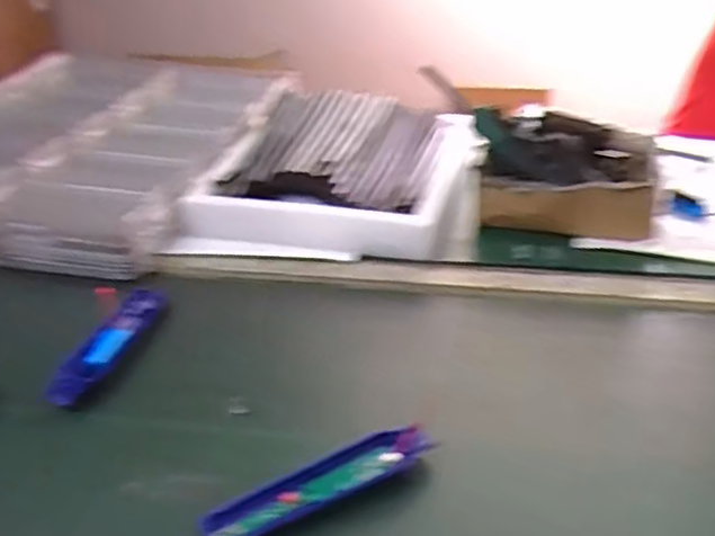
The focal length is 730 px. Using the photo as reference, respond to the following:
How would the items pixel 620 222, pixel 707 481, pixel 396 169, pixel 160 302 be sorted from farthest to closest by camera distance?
pixel 396 169 → pixel 620 222 → pixel 160 302 → pixel 707 481

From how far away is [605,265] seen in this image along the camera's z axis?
78.2 centimetres

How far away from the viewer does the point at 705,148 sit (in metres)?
0.966

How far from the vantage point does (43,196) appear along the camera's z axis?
0.915 metres

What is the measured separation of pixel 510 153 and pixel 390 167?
0.175 m

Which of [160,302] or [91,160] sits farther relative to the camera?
[91,160]

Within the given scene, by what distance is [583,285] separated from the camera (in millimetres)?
736

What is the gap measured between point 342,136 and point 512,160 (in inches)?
10.01

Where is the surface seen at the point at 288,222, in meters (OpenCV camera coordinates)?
(-0.073, -0.049, 0.790)

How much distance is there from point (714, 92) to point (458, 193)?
56.5 cm

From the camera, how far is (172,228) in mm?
804

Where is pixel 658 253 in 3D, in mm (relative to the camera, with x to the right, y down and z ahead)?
(326, -15, 783)

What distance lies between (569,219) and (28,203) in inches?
24.85

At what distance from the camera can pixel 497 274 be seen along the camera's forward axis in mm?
756

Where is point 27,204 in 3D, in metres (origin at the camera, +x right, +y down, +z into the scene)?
(-0.392, -0.076, 0.889)

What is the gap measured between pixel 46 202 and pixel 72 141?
0.111 meters

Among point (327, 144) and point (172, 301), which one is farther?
point (327, 144)

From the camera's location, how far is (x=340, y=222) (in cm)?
78.5

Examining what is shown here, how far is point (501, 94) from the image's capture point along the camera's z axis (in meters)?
2.191

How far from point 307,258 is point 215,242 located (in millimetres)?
105

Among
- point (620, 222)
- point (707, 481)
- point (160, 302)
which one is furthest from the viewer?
point (620, 222)

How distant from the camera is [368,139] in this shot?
100.5 centimetres

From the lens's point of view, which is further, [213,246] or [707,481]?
[213,246]
